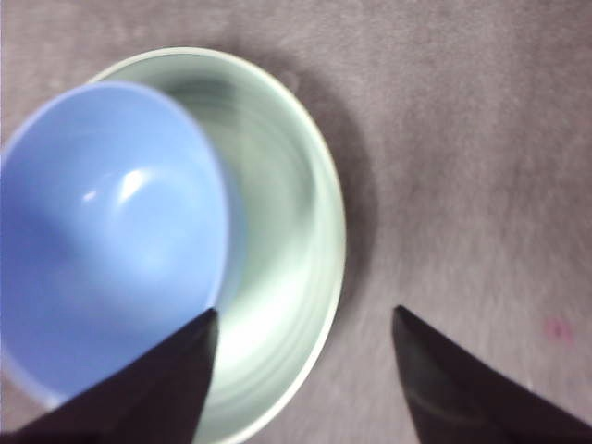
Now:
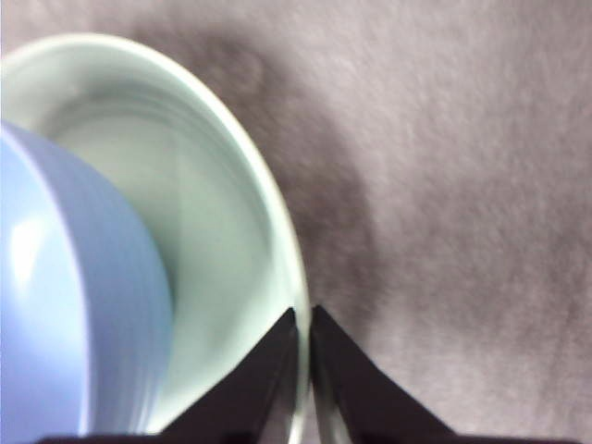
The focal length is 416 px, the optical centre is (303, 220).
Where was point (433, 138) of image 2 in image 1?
[415, 129]
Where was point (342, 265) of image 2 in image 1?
[354, 214]
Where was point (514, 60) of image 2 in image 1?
[464, 82]
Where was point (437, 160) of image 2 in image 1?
[418, 143]
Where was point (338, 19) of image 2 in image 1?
[352, 53]
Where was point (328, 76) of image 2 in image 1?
[346, 89]
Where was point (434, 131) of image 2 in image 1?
[415, 125]
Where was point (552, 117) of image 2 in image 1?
[487, 116]
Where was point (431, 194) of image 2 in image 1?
[414, 165]
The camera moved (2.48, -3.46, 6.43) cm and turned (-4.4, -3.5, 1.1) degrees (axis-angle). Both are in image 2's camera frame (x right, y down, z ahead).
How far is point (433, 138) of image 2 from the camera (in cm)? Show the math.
Same point in image 1: (415, 129)
Lens distortion: small
Corrected for the turn = (415, 129) rotated by (4.4, 3.5, -1.1) degrees = (443, 90)
Disparity in y = 90 - 138 = -48 px
Pixels from centre = 90 - 220 = -130 px
Depth = (focal length · move down - pixels from centre · move ahead) / disparity = (416 · (-3.46) - (-130) · 6.43) / (-48) = (-1439.36 - (-835.9)) / (-48) = -603.46 / (-48) = 12.6 cm
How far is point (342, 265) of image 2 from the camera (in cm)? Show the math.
Same point in image 1: (354, 214)
Lens distortion: small
Corrected for the turn = (354, 214) rotated by (4.4, 3.5, -1.1) degrees = (380, 180)
Disparity in y = 180 - 265 = -85 px
Pixels from centre = 180 - 220 = -40 px
Depth = (focal length · move down - pixels from centre · move ahead) / disparity = (416 · (-3.46) - (-40) · 6.43) / (-85) = (-1439.36 - (-257.2)) / (-85) = -1182.16 / (-85) = 13.9 cm
